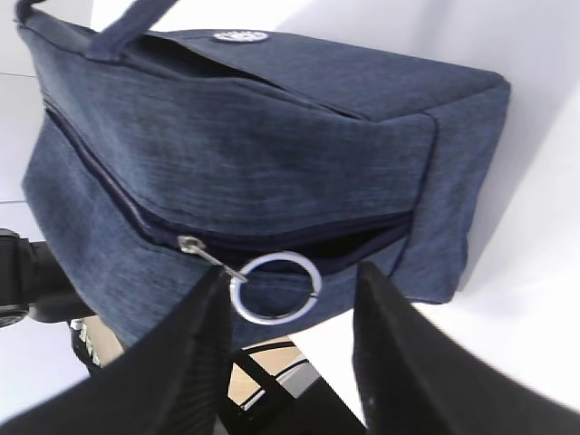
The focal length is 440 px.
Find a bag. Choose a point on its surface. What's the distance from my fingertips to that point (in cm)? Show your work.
Where the fingertips would meet: pixel (287, 294), depth ≈ 12.1 cm
Bag: pixel (232, 147), depth ≈ 13.5 cm
Ahead = object depth - fingertip depth = 13.5 - 12.1 = 1.4 cm
Right of the fingertips ≈ -1.7 cm
Down from the fingertips ≈ -4.2 cm
Straight-line distance = sqrt(ahead^2 + right^2 + down^2) = sqrt(1.4^2 + (-1.7)^2 + (-4.2)^2) = 4.7 cm
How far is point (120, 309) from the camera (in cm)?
16.6
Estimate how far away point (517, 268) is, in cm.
24.5
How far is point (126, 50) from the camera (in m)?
0.145
